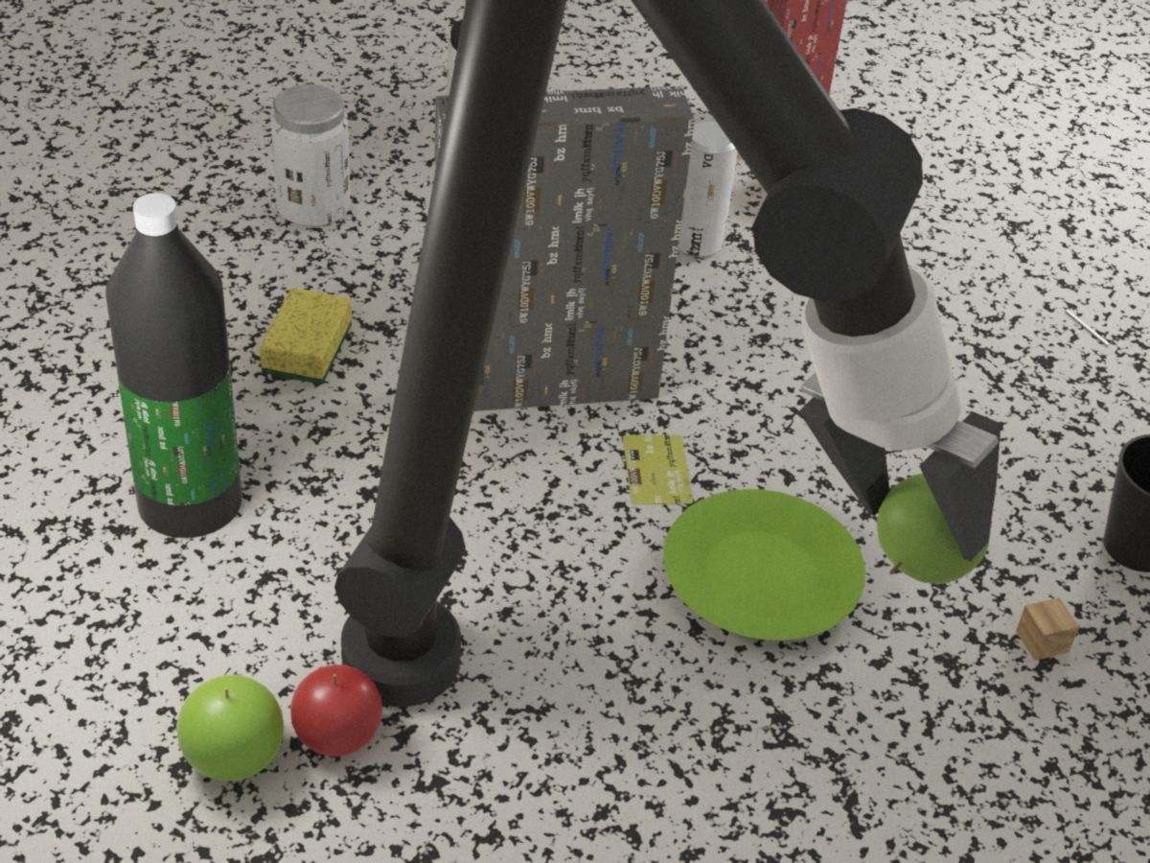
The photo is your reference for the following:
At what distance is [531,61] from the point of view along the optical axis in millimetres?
985

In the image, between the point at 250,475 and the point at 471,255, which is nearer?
the point at 471,255

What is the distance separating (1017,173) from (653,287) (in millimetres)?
596

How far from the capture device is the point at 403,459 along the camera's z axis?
1.223 metres

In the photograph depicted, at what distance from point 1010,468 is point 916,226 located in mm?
358

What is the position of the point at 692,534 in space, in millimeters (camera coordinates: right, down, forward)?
(100, 87, 1525)

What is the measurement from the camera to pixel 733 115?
3.004 feet

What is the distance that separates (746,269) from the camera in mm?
1812

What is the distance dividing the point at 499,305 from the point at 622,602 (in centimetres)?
28.0

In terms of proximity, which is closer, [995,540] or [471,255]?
[471,255]

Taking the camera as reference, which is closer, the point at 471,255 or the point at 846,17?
the point at 471,255

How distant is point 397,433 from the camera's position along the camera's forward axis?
121.4 cm

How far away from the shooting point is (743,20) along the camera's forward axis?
0.900m

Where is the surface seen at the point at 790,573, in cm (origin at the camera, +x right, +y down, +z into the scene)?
(18.1, 12.0, 151.1)

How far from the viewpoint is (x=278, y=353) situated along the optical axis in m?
1.632

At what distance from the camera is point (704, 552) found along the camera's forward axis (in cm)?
152.0

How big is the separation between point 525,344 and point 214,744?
0.479 meters
